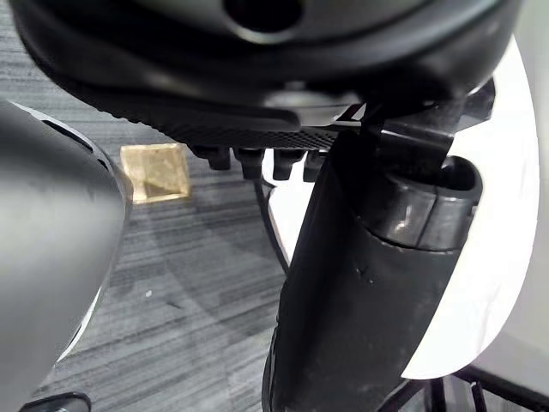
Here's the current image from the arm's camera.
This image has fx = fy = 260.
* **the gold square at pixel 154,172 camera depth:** 58 centimeters
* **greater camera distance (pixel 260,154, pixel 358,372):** pixel 260,154
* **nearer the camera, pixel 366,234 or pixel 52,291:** pixel 366,234
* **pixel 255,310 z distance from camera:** 70 centimeters
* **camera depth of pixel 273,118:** 6 centimeters
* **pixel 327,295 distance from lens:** 7 centimeters
